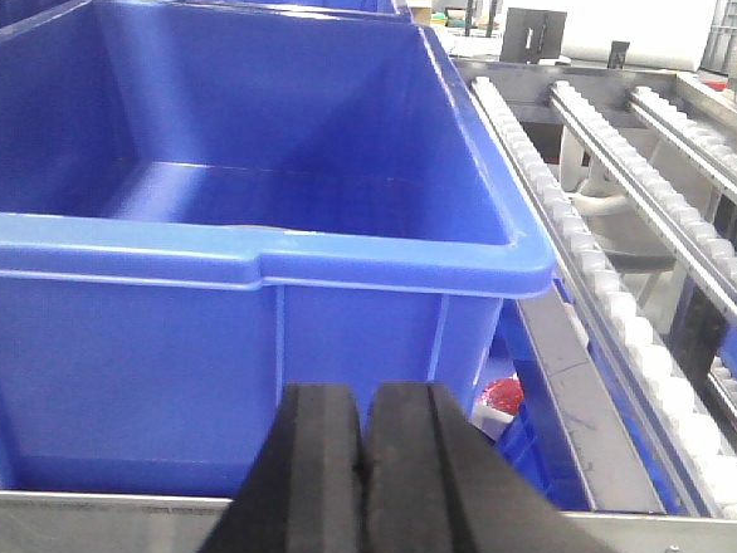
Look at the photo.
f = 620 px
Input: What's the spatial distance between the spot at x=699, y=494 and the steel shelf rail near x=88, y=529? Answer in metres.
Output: Approx. 0.351 m
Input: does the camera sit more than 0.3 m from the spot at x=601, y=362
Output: Yes
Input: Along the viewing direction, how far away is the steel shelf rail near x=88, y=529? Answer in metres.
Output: Approx. 0.339 m
